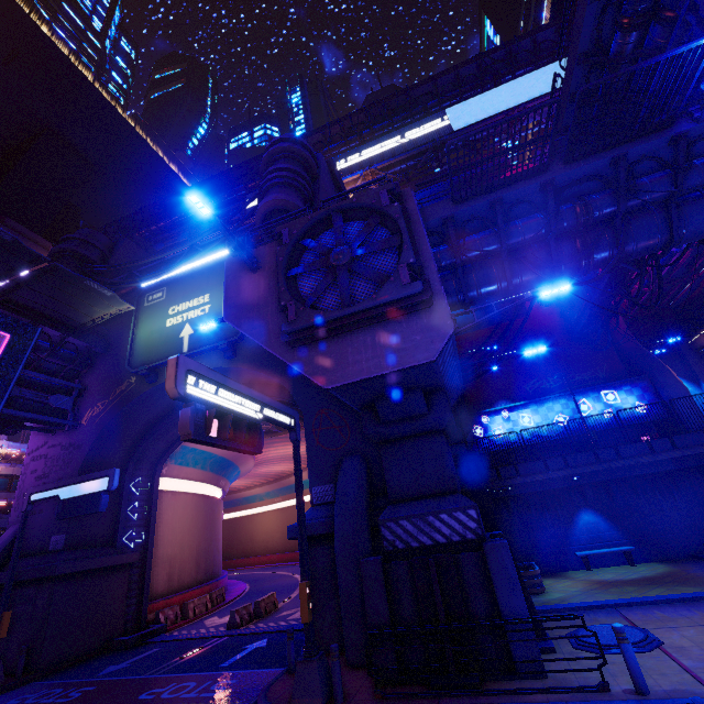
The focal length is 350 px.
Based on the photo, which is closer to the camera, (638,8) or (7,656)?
(638,8)

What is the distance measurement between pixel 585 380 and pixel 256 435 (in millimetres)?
26615

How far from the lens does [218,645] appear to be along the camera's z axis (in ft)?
50.0

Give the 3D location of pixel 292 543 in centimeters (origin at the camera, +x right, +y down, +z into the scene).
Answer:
(-895, 2866, 5256)

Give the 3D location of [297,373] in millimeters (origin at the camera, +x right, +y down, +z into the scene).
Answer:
(-2543, 1002, 16438)

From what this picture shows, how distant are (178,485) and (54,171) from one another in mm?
68519

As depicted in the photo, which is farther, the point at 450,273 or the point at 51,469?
the point at 51,469

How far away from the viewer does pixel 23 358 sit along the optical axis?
17.4 metres

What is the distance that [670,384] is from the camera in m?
23.5

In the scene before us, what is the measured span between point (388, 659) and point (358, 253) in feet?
35.2

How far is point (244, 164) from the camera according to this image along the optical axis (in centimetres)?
4534

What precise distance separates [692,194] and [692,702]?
43.0ft

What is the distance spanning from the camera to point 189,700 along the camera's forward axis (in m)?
10.1

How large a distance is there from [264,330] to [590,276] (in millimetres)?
20733

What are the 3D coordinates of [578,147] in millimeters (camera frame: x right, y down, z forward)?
(11128, -10045, 17328)

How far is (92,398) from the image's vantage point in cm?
2039

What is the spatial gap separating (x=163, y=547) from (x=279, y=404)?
19454 mm

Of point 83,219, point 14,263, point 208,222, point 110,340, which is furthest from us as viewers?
point 83,219

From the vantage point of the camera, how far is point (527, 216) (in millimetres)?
12047

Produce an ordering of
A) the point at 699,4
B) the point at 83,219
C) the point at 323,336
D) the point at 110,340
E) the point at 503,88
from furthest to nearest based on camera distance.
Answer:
the point at 83,219, the point at 503,88, the point at 110,340, the point at 699,4, the point at 323,336

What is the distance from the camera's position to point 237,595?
27500 mm

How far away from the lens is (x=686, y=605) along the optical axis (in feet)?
35.2

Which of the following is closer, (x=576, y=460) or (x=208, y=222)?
(x=576, y=460)
